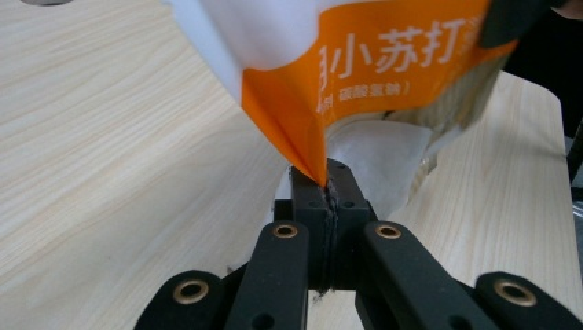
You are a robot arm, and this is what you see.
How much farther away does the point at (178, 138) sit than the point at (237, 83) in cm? Approximately 13.7 centimeters
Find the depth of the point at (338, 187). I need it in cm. Approximately 9.0 centimeters
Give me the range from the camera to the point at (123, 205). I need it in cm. Approximately 17.2 centimeters
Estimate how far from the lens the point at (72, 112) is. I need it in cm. Approximately 21.0 centimeters
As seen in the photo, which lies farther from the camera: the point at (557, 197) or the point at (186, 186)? The point at (557, 197)
